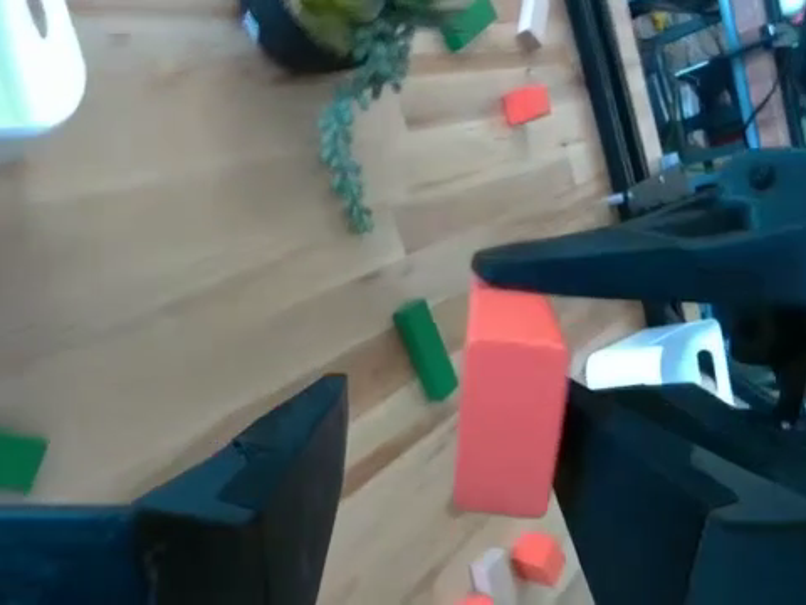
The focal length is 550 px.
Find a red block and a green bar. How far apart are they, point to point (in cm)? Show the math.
Red block: at (512, 380), depth ≈ 8.0 cm
Green bar: at (417, 326), depth ≈ 40.0 cm
Offset across the image ≈ 0.7 cm
Depth offset = 40.0 - 8.0 = 32.0 cm
Distance = √(offset across the image² + depth offset²) = √(0.7² + 32.0²) = 32.0 cm
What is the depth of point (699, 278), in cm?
10.0
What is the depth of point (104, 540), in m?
0.034
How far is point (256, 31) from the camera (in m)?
0.326
